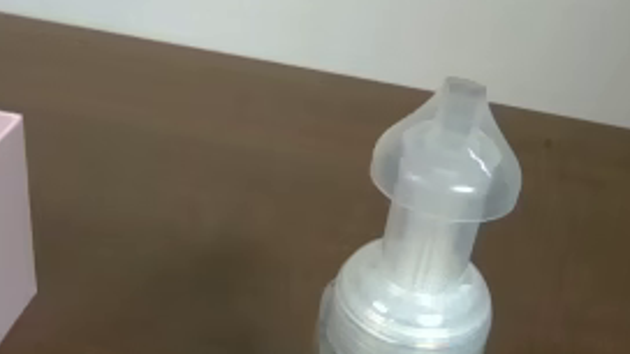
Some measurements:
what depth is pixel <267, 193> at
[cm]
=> approx. 46.1 cm
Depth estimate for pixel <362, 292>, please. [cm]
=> approx. 18.0 cm
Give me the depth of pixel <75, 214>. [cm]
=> approx. 41.9 cm
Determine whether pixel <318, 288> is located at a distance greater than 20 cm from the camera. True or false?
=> true
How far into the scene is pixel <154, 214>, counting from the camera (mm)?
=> approx. 428 mm
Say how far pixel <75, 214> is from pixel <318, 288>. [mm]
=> approx. 141 mm
